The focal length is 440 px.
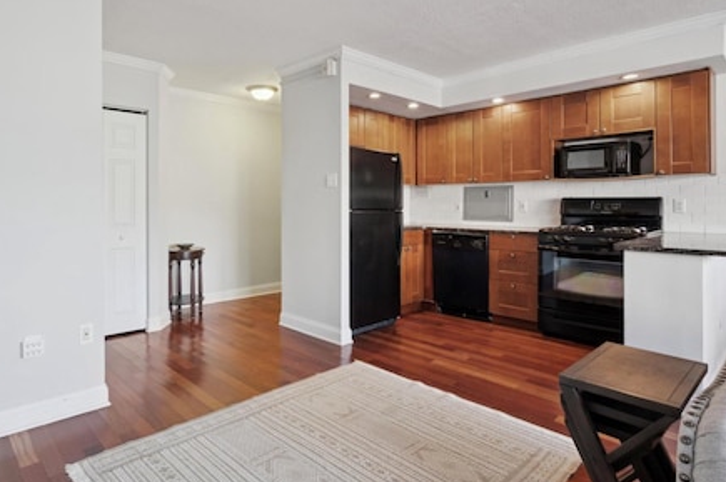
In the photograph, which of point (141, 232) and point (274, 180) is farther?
point (274, 180)

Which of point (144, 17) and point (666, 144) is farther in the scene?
point (666, 144)

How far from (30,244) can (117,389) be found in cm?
115

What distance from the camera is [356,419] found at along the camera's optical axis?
2.61m

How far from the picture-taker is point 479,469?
221 cm

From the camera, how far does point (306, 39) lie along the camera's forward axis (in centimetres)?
352

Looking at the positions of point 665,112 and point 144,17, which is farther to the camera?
point 665,112

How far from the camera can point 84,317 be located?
244 centimetres

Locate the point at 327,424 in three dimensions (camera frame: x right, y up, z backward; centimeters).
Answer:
(-21, -100, -253)

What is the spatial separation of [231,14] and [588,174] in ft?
11.4

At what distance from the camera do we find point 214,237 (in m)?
5.44

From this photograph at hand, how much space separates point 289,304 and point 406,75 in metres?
2.59

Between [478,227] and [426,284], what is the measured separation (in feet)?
2.86

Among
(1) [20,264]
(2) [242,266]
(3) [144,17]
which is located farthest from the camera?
(2) [242,266]

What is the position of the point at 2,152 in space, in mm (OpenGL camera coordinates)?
(-1896, 462, -2055)

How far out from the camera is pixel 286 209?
4.46 metres

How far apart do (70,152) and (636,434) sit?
281 cm

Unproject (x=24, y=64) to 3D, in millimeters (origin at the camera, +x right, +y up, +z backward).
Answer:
(-1833, 956, -2096)

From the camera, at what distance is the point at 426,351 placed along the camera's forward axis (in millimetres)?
3886

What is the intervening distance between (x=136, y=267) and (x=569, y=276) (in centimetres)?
403

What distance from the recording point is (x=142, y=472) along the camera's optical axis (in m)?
1.96

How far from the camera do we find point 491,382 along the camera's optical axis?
3.27 meters

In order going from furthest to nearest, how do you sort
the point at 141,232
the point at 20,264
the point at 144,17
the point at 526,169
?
the point at 526,169, the point at 141,232, the point at 144,17, the point at 20,264
